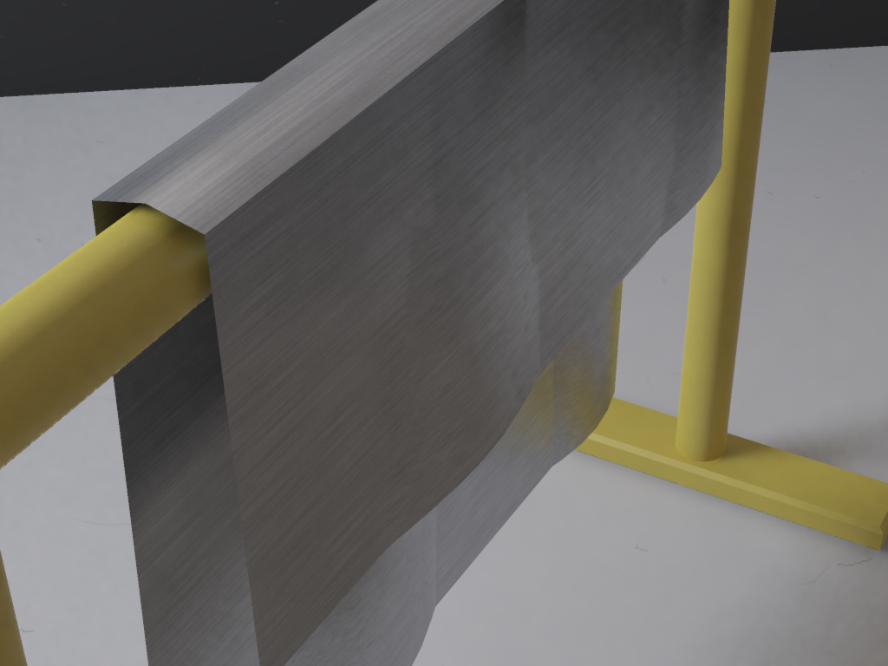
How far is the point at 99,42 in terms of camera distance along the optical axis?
92.8 cm

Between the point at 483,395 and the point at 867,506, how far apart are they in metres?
0.287

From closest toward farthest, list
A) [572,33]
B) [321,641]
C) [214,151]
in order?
[214,151], [572,33], [321,641]

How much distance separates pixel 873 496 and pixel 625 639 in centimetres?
12.0

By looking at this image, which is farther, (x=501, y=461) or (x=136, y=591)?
(x=136, y=591)

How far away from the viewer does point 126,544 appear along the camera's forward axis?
62.4 cm

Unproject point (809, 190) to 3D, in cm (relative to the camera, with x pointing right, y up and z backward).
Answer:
(19.2, 7.5, -84.0)

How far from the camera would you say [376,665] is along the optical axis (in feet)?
1.466

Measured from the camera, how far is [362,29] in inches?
12.99

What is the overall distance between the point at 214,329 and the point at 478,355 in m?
0.072

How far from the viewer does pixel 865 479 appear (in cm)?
63.1

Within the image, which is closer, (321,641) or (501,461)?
(321,641)

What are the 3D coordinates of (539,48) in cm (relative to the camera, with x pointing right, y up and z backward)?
(2.2, 6.5, -36.7)

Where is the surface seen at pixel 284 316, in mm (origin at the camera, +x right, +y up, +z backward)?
(-30, 3, -298)

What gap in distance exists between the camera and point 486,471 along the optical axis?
1.620 ft

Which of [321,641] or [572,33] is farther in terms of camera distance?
[321,641]

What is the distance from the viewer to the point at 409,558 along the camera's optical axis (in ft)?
1.469

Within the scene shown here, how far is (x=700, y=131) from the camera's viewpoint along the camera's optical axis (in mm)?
477

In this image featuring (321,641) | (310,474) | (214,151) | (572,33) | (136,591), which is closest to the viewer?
(214,151)

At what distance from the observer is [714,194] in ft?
1.879

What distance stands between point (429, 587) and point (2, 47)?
22.31 inches

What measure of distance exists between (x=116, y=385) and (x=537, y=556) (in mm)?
336

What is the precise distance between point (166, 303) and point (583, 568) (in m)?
0.369
